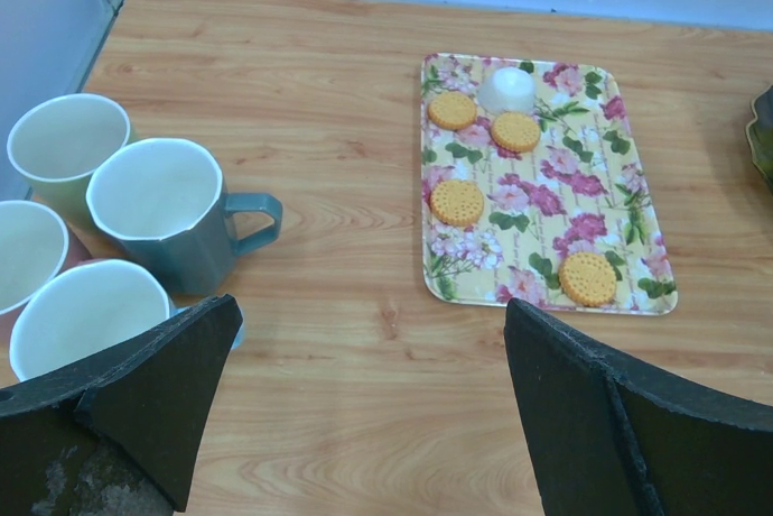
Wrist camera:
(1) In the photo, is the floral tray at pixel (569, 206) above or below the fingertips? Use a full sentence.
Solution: The floral tray at pixel (569, 206) appears above the fingertips in the photo.
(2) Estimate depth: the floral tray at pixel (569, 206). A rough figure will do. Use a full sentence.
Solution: The z-distance from the camera to the floral tray at pixel (569, 206) is 0.45 metres.
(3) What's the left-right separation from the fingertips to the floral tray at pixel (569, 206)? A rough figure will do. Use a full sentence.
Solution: The sideways correction needed to align the end effector with the floral tray at pixel (569, 206) is 0.19 metres to the right.
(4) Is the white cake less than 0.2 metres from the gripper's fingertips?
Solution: No.
